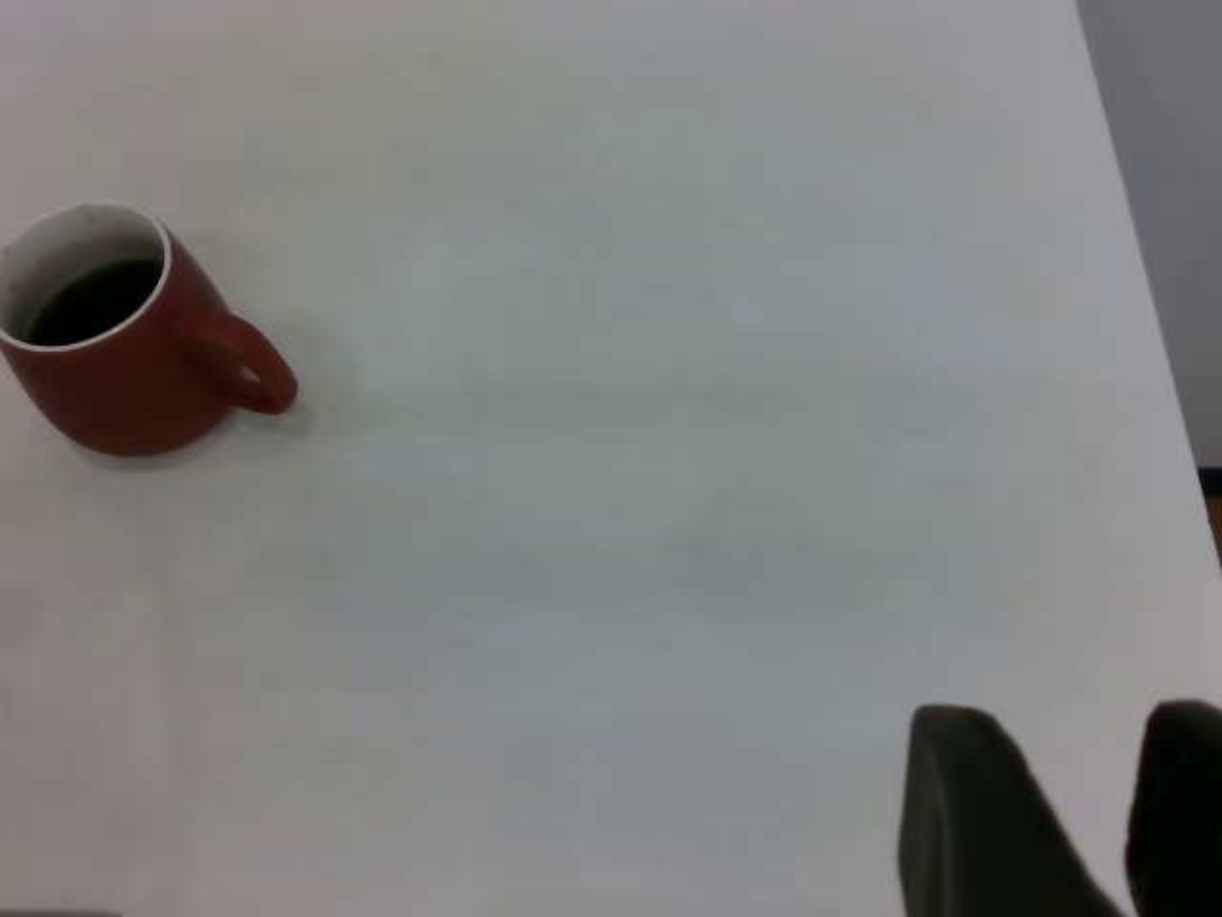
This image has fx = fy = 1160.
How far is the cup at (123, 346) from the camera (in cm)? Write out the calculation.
Actual size ~ 10.0 cm
Endpoints: (45, 417), (205, 274)
Size in pixels = sqrt((205 - 45)**2 + (417 - 274)**2) = 215 px
Depth = focal length * actual size / size in pixels = 1160 * 10.0 / 215 = 54.0 cm
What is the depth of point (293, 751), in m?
0.479
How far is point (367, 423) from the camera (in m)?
0.559
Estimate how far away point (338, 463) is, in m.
0.549
